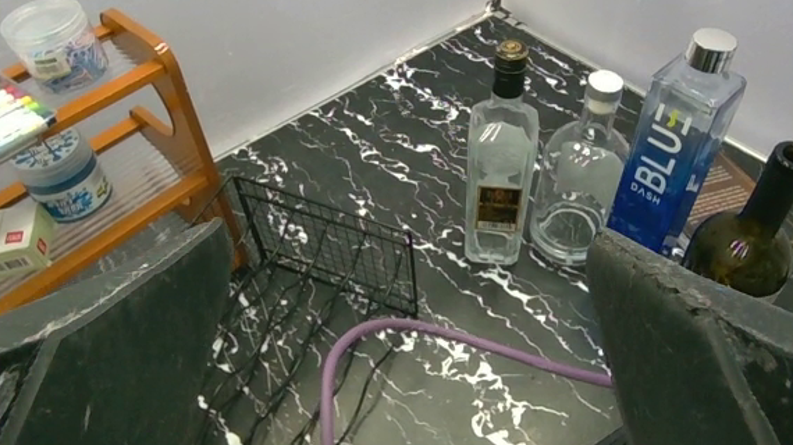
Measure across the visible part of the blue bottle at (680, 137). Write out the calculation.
Physical size ≈ 7.0 cm
Edge pixels: (638, 118), (716, 153)
Size in the image = √((716 − 638)² + (153 − 118)²) = 85 px
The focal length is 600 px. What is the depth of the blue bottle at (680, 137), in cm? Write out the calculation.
Depth = focal length × physical size ÷ size in the image = 600 × 7.0 ÷ 85 = 49.4 cm
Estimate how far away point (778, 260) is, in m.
0.447
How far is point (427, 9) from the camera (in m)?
1.002
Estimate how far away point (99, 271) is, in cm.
70.1
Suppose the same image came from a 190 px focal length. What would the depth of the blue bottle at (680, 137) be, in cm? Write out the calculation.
Depth = focal length × physical size ÷ size in the image = 190 × 7.0 ÷ 85 = 15.6 cm
